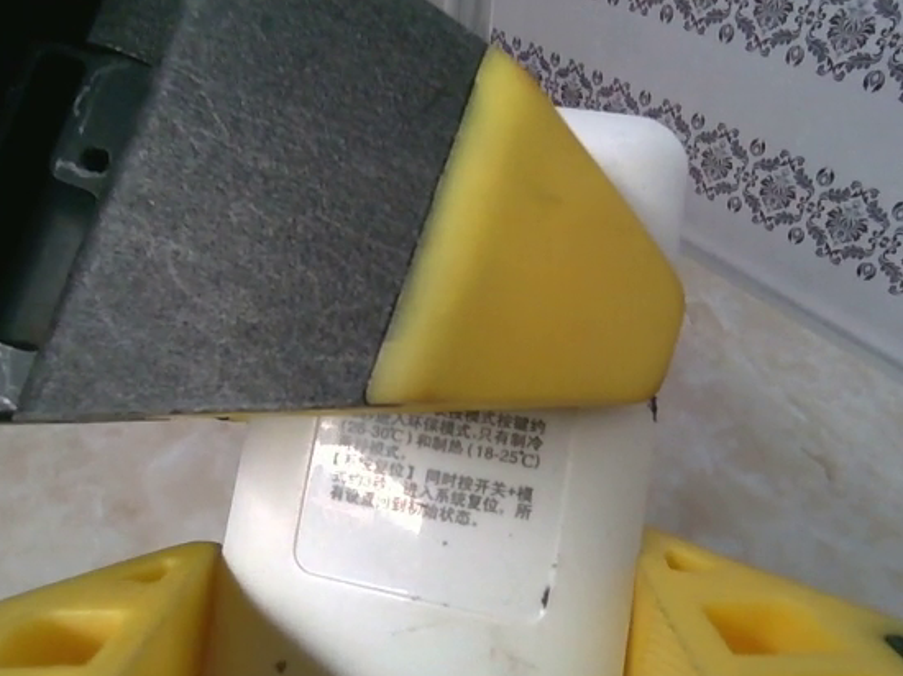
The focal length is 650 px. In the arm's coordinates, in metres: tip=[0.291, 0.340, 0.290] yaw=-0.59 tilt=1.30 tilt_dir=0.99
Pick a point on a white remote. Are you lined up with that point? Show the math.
White remote: at (440, 501)
Spot straight below the gripper: (401, 570)
Error right in the image ≈ 0.005 m
Error up in the image ≈ -0.004 m
Image right, in the arm's axes = (cos(yaw), sin(yaw)) = (cos(-0.59), sin(-0.59)) = (0.831, -0.556)
Image up, in the arm's axes = (-sin(yaw), cos(yaw)) = (0.556, 0.831)
Move = error right × image right + error up × image up = 0.005 × (0.831, -0.556) + (-0.004) × (0.556, 0.831) = (0.002, -0.006) m
Target = tip + move = (0.291, 0.340) + (0.002, -0.006) = (0.293, 0.334) m
Distance to move = √(0.002² + (-0.006)²) = 0.006 m
Lined up (within 0.02 m)? 0.006 < 0.02, so yes
